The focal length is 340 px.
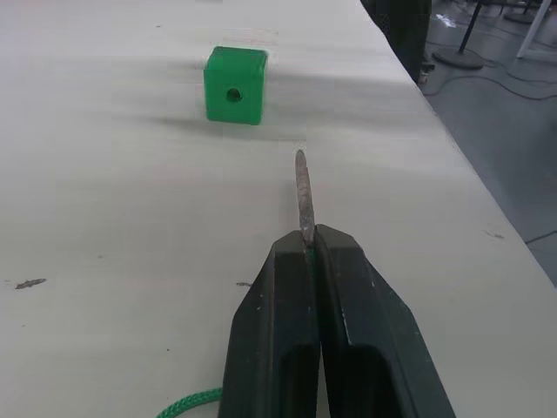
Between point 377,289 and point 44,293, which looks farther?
point 44,293

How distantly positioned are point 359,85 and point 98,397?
0.732ft

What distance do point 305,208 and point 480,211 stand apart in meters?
0.082

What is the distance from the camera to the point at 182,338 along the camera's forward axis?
9.0cm

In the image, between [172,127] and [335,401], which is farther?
[172,127]

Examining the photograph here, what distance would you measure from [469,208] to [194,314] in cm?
11.9

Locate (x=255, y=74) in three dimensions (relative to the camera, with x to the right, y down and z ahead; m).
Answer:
(-0.010, -0.062, 0.160)

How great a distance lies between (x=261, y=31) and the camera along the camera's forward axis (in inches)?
11.97

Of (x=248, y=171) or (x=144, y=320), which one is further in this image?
(x=248, y=171)

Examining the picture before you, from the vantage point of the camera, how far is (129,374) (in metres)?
0.082

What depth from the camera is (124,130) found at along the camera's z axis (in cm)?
16.6

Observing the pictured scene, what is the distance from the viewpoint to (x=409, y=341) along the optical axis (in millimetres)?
61

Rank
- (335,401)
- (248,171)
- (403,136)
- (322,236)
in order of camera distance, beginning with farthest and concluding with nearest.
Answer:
(403,136) > (248,171) > (322,236) > (335,401)

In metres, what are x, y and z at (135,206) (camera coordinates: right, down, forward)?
(-0.052, 0.000, 0.125)

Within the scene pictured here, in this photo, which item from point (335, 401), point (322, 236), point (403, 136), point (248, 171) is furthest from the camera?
point (403, 136)

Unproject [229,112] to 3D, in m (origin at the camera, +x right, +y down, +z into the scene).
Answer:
(-0.024, -0.048, 0.173)

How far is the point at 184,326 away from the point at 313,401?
4.4 cm

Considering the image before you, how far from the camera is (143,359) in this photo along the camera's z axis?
3.36 inches

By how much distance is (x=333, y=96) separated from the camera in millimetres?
216

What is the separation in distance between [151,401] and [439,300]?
86 mm

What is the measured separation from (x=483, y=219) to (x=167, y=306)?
0.125 m

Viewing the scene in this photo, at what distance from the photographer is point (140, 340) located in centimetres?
8.9

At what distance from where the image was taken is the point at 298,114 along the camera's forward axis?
0.192 metres
